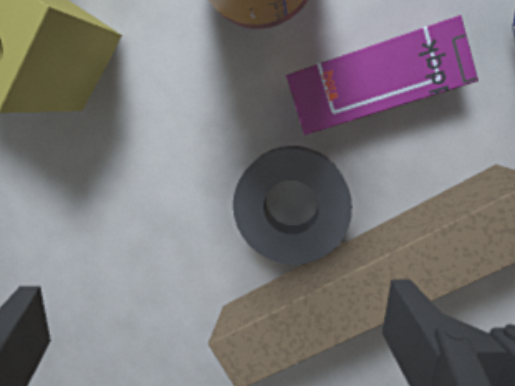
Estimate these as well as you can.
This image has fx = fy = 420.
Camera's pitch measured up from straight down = 13°
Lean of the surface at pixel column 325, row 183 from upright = 90°
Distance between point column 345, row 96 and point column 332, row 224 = 72 mm
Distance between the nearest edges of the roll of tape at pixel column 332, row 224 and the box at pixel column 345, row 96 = 8 mm
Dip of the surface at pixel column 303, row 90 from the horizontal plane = 0°
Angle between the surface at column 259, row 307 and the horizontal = 90°
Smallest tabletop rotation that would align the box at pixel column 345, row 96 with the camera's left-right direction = 18°
